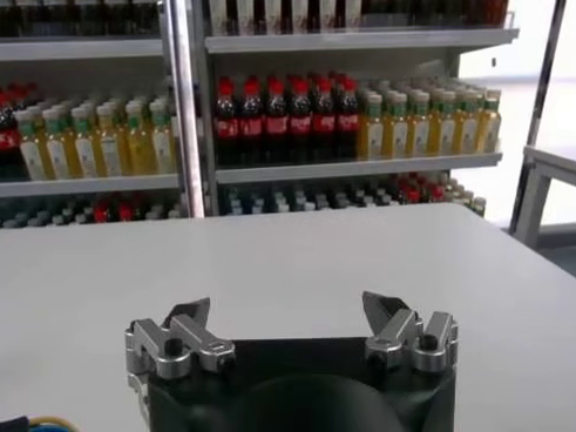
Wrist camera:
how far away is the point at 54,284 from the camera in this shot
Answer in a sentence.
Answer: The camera sees the point at 54,284 at a depth of 44.8 centimetres.
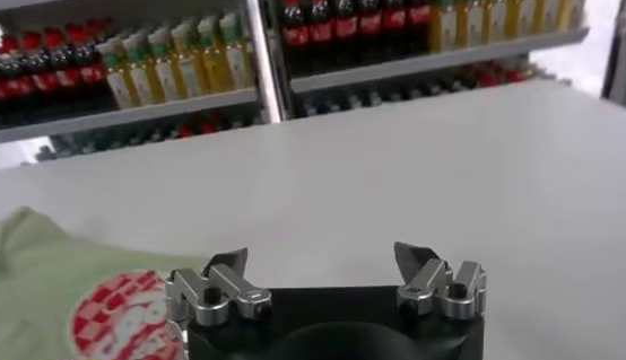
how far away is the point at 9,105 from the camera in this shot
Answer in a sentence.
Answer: The camera sees the point at 9,105 at a depth of 112.5 centimetres.
